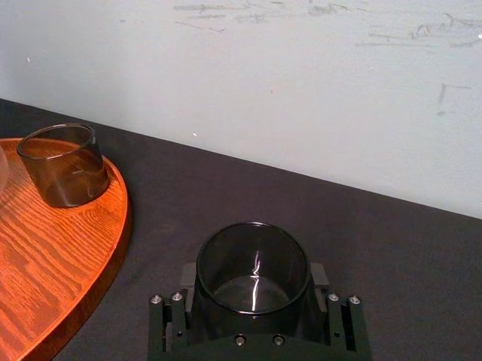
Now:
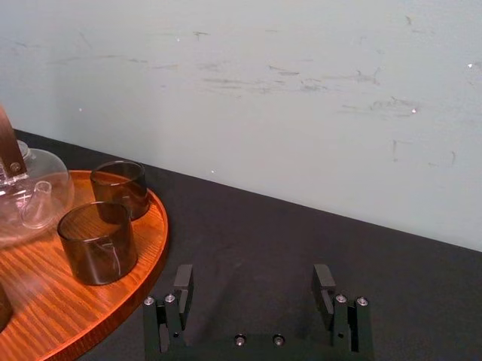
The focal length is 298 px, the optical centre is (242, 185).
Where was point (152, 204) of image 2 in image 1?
[113, 180]
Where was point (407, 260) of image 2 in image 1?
[453, 252]
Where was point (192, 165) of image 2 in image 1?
[169, 127]
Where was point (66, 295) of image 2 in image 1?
out of view
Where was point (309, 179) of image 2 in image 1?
[318, 142]
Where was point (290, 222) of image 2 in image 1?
[293, 201]
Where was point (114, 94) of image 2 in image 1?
[63, 36]
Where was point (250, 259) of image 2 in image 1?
hidden
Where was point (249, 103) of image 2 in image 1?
[237, 38]
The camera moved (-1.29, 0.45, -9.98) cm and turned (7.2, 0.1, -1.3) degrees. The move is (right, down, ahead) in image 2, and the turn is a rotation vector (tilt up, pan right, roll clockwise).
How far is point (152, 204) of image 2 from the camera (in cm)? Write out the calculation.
Same point in image 1: (113, 180)
Lens distortion: small
With the camera's turn undone = (113, 180) rotated by (-7.2, -0.1, 1.3) degrees = (111, 215)
Shift in x = 111 − 152 = -41 px
Pixels from centre = 111 − 242 = -131 px
Depth = (focal length × move right − pixels from centre × move ahead) ÷ shift = (298 × (-1.29) − (-131) × (-9.98)) ÷ (-41) = (-384.42 − 1307.38) ÷ (-41) = -1691.8 ÷ (-41) = 41.3 cm
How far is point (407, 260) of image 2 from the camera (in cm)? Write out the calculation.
Same point in image 1: (453, 252)
Lens distortion: small
With the camera's turn undone = (453, 252) rotated by (-7.2, -0.1, 1.3) degrees = (458, 298)
Shift in x = 458 − 407 = 51 px
Pixels from centre = 458 − 242 = 216 px
Depth = (focal length × move right − pixels from centre × move ahead) ÷ shift = (298 × (-1.29) − 216 × (-9.98)) ÷ 51 = (-384.42 − (-2155.68)) ÷ 51 = 1771.26 ÷ 51 = 34.7 cm
